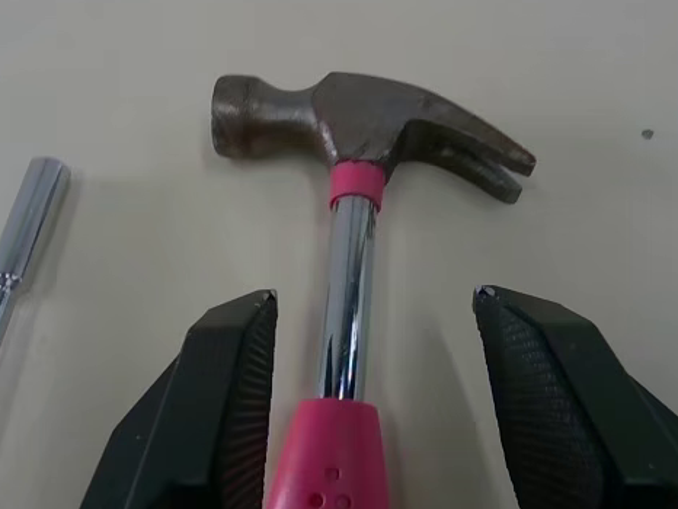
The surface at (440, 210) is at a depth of 5.3 in.
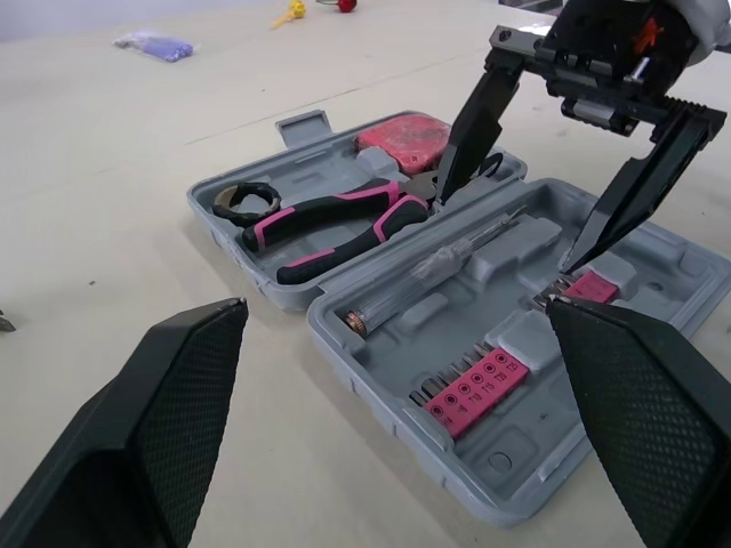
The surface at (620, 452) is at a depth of 3.0 in.
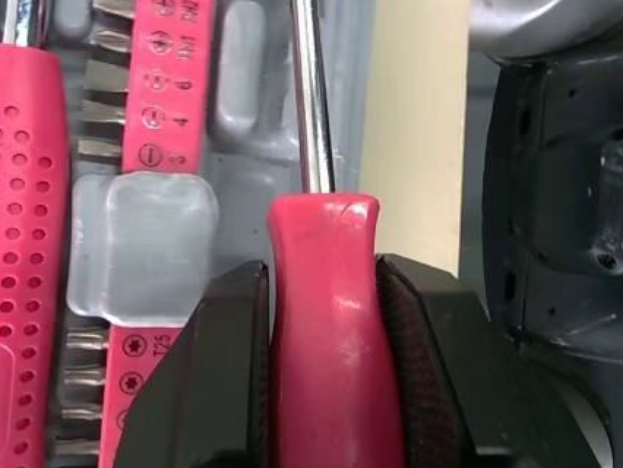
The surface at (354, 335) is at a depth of 3.2 in.
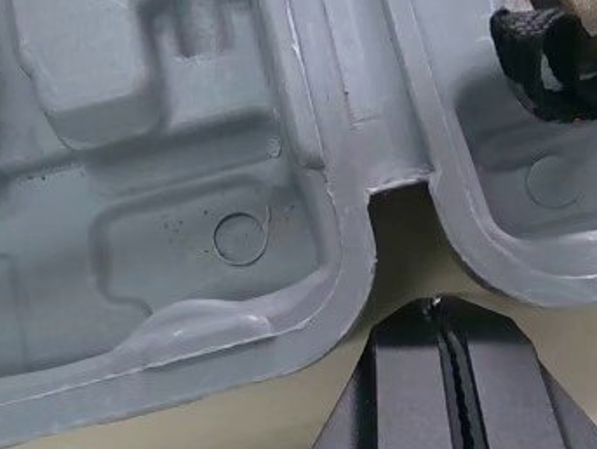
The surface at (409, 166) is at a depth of 3.4 in.
